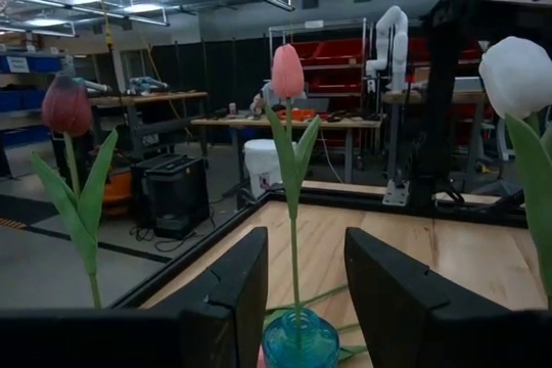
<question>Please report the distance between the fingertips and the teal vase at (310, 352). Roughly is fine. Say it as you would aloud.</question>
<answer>twenty-two centimetres</answer>
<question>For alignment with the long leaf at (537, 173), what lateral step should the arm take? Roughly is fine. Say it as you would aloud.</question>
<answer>right: twelve centimetres</answer>
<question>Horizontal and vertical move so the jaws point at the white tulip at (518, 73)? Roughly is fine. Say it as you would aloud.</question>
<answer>right: eleven centimetres; up: five centimetres</answer>
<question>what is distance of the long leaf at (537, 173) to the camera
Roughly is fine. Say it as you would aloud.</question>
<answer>seventeen centimetres</answer>
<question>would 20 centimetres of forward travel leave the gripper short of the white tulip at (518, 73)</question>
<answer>no</answer>
